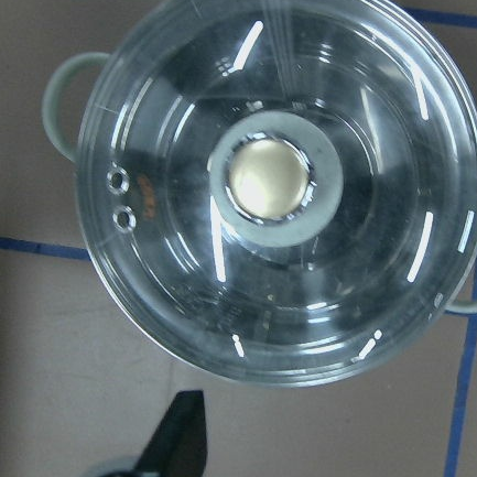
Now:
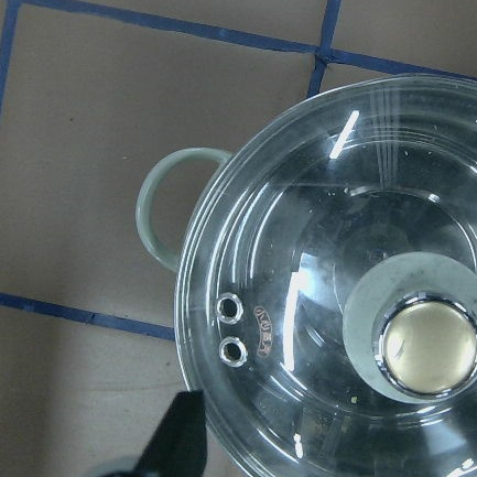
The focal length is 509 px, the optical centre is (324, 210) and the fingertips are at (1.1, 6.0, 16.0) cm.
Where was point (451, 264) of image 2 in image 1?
[297, 121]
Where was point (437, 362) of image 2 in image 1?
[273, 190]
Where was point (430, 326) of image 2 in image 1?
[266, 158]
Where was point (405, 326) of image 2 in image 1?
[247, 159]
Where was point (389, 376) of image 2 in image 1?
[235, 203]
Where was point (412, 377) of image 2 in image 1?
[252, 202]
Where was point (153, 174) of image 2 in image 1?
[54, 81]
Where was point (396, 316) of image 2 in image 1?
[238, 151]
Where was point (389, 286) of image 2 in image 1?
[239, 132]
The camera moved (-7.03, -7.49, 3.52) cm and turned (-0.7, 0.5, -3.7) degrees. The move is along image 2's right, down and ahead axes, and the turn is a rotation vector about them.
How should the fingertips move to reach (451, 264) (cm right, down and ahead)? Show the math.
Match in image 1: (297, 121)
Lens distortion: small
Without the rotation = (297, 121) rotated by (0.7, -0.5, 3.7) degrees = (298, 113)
Parallax in x = 298 - 451 = -153 px
Pixels from centre = 298 - 324 = -26 px
Depth = (focal length · move right - pixels from centre · move ahead) / parallax = (509 · (-7.03) - (-26) · 3.52) / (-153) = (-3578.27 - (-91.52)) / (-153) = -3486.75 / (-153) = 22.8 cm
Right of the camera = (x - centre x) · depth / focal length = (451 - 324) · 22.8 / 509 = 5.7 cm
Down from the camera = (y - centre y) · depth / focal length = (264 - 210) · 22.8 / 509 = 2.4 cm
Offset = (right, down, depth) - fingertips = (5.7, 2.4, 22.8) - (1.1, 6.0, 16.0) = (4.6, -3.6, 6.8) cm
Between the fingers? no
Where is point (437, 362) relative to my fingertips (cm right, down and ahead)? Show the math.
Match in image 1: (273, 190)
Lens distortion: small
Without the rotation = (273, 190) rotated by (0.7, -0.5, 3.7) degrees = (270, 180)
Parallax in y = 180 - 362 = -182 px
Pixels from centre = 180 - 210 = -30 px
Depth = (focal length · move down - pixels from centre · move ahead) / parallax = (509 · (-7.49) - (-30) · 3.52) / (-182) = (-3812.41 - (-105.6)) / (-182) = -3706.81 / (-182) = 20.4 cm
Right of the camera = (x - centre x) · depth / focal length = (437 - 324) · 20.4 / 509 = 4.5 cm
Down from the camera = (y - centre y) · depth / focal length = (362 - 210) · 20.4 / 509 = 6.1 cm
Offset = (right, down, depth) - fingertips = (4.5, 6.1, 20.4) - (1.1, 6.0, 16.0) = (3.4, 0.1, 4.4) cm
Between the fingers? no
